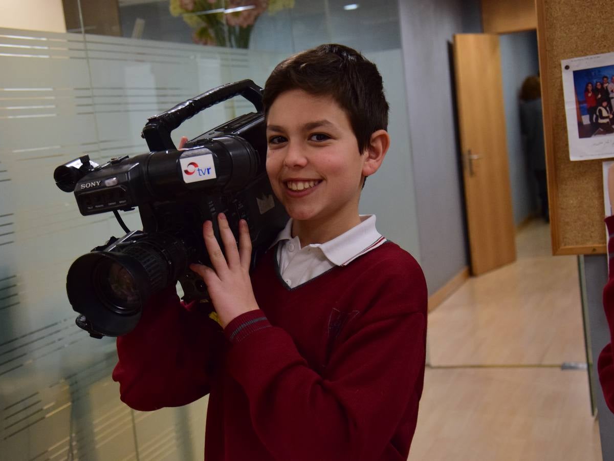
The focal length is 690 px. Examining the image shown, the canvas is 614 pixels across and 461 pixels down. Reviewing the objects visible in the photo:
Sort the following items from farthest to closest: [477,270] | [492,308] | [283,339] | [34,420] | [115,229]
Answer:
[477,270] → [492,308] → [115,229] → [34,420] → [283,339]

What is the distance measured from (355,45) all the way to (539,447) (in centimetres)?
184

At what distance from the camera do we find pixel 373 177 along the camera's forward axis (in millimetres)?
3214

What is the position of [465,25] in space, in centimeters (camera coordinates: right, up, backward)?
(123, 158, -538)

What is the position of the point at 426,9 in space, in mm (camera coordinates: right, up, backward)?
(760, 1402, -4431)

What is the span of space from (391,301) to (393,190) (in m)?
2.53

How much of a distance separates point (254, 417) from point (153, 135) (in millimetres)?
403

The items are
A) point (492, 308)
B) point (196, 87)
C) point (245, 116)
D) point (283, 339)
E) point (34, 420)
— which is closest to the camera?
point (283, 339)

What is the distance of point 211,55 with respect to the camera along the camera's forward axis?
224cm

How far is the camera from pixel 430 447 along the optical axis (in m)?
2.57

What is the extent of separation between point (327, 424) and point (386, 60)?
279cm

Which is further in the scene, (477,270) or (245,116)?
(477,270)

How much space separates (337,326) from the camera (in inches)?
35.3

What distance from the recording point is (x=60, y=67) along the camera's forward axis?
168 centimetres

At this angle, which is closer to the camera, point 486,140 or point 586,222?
point 586,222

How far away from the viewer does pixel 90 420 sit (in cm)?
173

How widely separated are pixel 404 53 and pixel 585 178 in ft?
8.37

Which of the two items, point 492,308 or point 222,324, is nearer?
point 222,324

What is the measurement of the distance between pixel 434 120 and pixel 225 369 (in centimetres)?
379

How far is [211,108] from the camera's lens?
86.3 inches

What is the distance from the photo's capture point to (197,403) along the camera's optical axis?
210 cm

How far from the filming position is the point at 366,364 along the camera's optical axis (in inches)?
32.4

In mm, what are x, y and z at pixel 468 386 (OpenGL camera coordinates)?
(723, -698, -3112)
